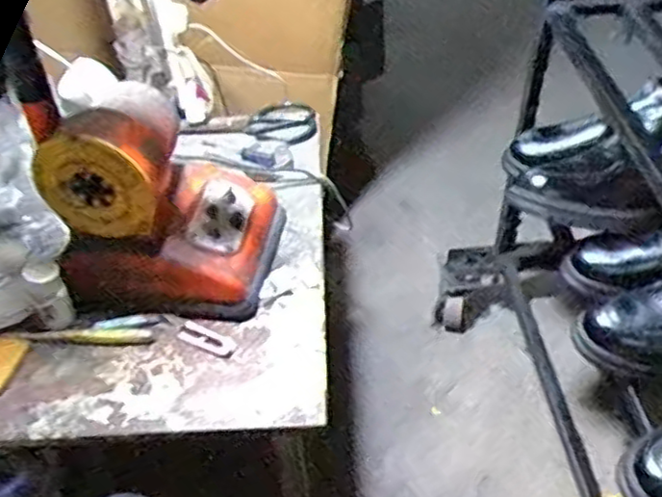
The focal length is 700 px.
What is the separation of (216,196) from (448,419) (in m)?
0.568

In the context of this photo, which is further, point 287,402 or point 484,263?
point 484,263

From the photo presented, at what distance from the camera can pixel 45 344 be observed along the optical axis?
787mm

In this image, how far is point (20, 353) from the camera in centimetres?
77.8

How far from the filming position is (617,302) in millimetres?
766

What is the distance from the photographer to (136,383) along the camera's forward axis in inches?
29.69

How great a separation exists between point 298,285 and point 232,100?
1.747 ft

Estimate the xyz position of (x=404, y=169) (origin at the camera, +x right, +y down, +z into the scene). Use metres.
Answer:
(0.161, -0.174, 1.527)

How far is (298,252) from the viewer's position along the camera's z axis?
88.2 centimetres

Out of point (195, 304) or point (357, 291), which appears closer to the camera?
point (195, 304)

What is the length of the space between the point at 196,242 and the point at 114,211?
3.79 inches

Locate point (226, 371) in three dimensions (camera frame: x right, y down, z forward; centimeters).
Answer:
(-11.4, 13.4, 76.2)

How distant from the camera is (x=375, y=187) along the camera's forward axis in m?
1.464

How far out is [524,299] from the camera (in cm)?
125.5

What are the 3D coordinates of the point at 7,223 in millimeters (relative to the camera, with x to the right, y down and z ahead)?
(-417, -32, 899)

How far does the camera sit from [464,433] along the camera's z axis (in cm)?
112.9

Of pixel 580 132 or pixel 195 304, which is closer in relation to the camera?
pixel 195 304

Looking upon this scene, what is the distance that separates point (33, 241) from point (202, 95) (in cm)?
32.6

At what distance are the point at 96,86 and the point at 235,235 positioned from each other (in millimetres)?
287

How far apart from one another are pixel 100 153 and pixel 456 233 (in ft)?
2.795

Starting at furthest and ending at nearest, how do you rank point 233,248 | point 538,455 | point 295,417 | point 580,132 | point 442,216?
point 442,216, point 538,455, point 580,132, point 233,248, point 295,417

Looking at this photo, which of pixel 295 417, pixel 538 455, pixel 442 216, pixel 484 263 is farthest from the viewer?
pixel 442 216

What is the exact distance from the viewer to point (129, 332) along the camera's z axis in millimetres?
792
